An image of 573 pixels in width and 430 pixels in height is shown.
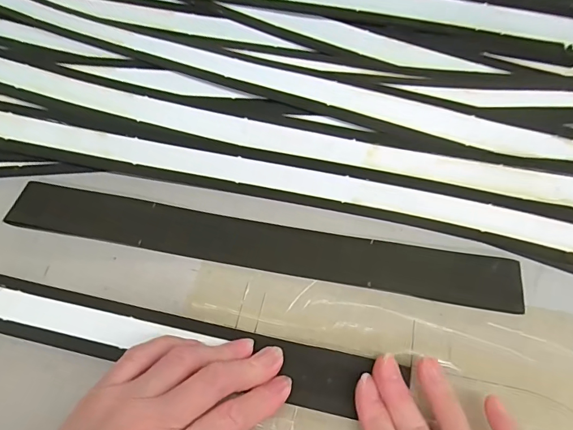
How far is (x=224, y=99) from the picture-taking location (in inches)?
12.27

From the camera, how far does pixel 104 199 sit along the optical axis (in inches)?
12.18

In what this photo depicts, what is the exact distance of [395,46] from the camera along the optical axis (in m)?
0.361

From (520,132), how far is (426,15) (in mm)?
134

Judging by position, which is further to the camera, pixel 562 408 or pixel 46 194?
pixel 46 194

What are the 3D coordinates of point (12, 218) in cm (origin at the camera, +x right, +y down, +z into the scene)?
(-20.0, 0.3, 30.1)

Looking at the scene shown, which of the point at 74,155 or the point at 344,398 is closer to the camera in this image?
the point at 344,398

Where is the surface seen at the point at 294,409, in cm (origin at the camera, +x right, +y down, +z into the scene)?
(0.5, 11.7, 24.9)

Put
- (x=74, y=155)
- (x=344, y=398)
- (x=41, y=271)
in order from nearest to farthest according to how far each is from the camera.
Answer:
(x=344, y=398)
(x=41, y=271)
(x=74, y=155)

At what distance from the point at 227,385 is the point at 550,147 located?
0.855 feet

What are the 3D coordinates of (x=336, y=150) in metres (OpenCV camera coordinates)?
(0.036, -0.047, 0.298)

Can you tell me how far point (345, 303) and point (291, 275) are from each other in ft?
0.135

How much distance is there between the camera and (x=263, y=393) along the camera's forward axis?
237 millimetres

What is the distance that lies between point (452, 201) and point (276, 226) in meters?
0.126

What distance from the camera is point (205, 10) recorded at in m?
0.376

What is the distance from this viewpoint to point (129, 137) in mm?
311

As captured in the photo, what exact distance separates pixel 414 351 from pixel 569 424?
0.314 feet

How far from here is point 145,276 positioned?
0.934ft

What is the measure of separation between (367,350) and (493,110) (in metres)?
0.189

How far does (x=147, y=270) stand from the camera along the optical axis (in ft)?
0.942

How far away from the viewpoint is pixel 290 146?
0.997 feet

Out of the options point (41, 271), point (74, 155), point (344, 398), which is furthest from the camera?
point (74, 155)
